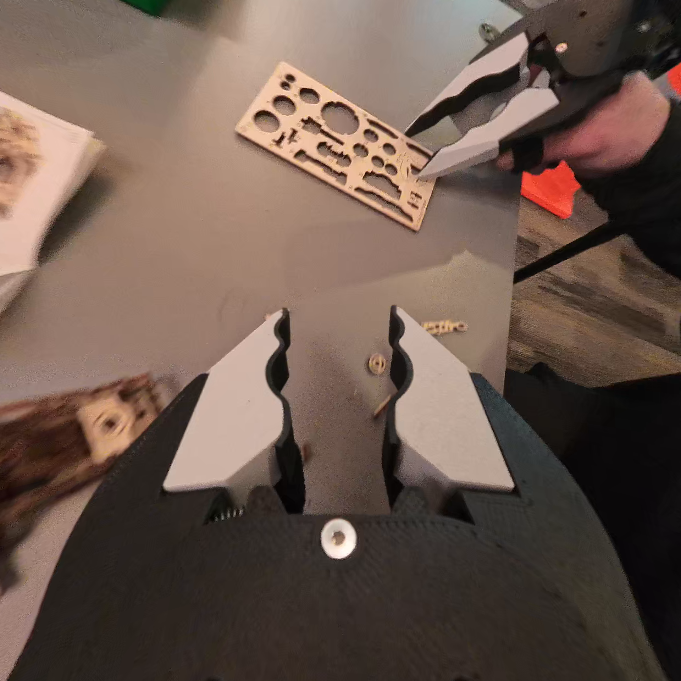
(1) closer one? point (177,483) / point (591,317)
A: point (591,317)
B: point (177,483)
Solution: B
(2) Give me the depth of point (481,193).
A: 0.468 meters
B: 0.283 meters
C: 0.171 meters
D: 0.774 meters
Solution: B
(3) Looking at this photo, is point (327,95) or point (438,88) farther from where the picture was taken?
A: point (327,95)
B: point (438,88)
Solution: B
(4) the depth at point (126,143)?
A: 0.074 meters
B: 0.046 meters
C: 0.199 meters
D: 0.122 meters
Solution: C
